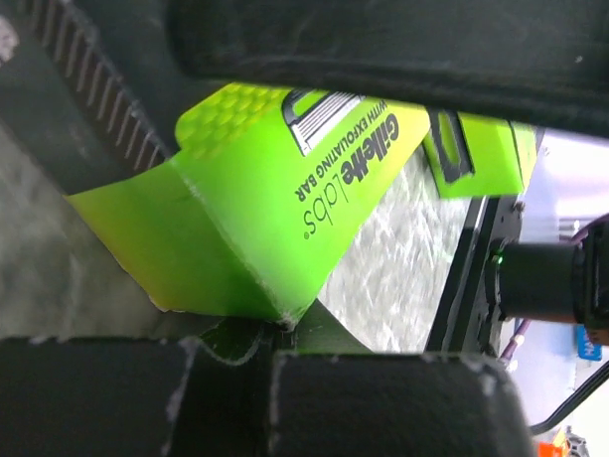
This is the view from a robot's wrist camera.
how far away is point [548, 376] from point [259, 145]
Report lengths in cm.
59.6
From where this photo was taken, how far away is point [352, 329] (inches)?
7.5
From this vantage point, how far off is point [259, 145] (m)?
0.082
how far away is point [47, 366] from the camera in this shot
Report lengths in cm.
3.2
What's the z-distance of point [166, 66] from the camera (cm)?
6.7
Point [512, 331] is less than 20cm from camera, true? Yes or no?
no
